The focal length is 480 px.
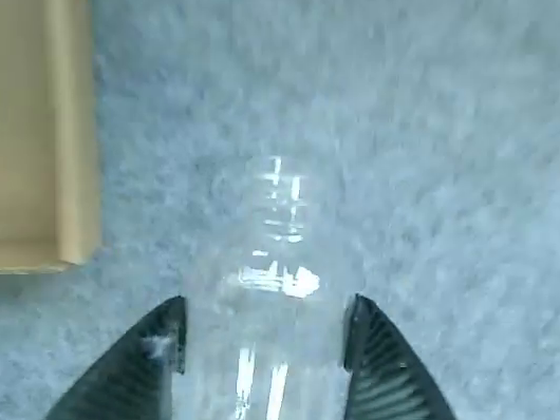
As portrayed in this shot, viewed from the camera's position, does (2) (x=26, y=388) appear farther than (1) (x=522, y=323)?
No

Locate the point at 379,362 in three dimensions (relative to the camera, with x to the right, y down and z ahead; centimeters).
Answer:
(2.1, 3.2, 9.9)

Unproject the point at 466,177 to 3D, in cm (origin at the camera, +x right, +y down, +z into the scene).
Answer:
(8.3, -1.4, 21.6)

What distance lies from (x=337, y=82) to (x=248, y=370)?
130 mm

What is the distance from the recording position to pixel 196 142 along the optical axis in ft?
0.653

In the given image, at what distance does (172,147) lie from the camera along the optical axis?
19.8 cm

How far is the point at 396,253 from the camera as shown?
216 millimetres

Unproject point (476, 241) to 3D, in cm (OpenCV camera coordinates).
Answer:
(9.0, 1.4, 22.0)

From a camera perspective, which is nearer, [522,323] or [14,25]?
[14,25]

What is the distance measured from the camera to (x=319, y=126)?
8.05 inches

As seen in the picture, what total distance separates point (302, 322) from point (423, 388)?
0.414ft

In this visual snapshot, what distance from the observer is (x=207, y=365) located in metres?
0.206

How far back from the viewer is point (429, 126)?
0.691 feet

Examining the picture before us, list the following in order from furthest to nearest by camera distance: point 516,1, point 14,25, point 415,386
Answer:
1. point 516,1
2. point 14,25
3. point 415,386

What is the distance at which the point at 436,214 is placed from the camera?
0.216 m

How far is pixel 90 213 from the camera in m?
0.175

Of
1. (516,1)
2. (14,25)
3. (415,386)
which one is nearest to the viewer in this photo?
(415,386)

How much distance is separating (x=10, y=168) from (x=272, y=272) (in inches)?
4.53

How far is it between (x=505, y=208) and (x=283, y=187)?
0.103 metres

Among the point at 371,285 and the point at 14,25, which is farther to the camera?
the point at 371,285

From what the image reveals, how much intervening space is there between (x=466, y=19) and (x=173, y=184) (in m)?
0.142

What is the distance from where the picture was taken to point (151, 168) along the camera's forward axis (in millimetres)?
198

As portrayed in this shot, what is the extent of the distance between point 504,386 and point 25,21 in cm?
26.4
